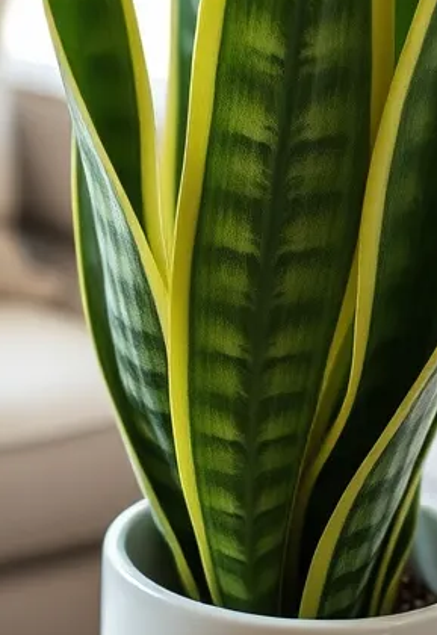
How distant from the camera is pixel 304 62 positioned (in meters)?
0.60

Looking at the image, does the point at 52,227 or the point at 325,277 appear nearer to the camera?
the point at 325,277

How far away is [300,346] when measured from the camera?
0.65m

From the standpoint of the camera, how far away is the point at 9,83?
84.1 inches

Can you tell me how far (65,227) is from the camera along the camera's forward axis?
2153 millimetres

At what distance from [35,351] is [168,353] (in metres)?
1.20

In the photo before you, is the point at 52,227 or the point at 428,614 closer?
the point at 428,614

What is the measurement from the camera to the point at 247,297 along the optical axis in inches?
24.8

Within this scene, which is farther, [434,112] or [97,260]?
[97,260]

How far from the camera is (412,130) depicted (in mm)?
616

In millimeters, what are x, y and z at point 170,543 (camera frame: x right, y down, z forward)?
(-20, 92, 715)

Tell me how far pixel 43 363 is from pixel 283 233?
1190 mm

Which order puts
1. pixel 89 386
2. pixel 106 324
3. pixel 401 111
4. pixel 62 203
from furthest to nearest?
1. pixel 62 203
2. pixel 89 386
3. pixel 106 324
4. pixel 401 111

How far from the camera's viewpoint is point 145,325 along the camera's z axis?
666 millimetres

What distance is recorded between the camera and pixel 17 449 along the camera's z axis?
1662 millimetres

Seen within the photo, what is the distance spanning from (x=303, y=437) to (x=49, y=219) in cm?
156

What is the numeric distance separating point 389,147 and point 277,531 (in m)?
0.16

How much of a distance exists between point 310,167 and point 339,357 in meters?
0.09

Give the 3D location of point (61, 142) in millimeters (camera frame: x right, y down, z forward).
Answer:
(-190, -211, 2092)

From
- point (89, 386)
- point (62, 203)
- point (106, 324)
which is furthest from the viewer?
point (62, 203)

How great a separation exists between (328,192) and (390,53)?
59mm

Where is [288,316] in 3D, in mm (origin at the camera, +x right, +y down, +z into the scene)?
(26, 0, 640)

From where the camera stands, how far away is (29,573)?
5.64ft
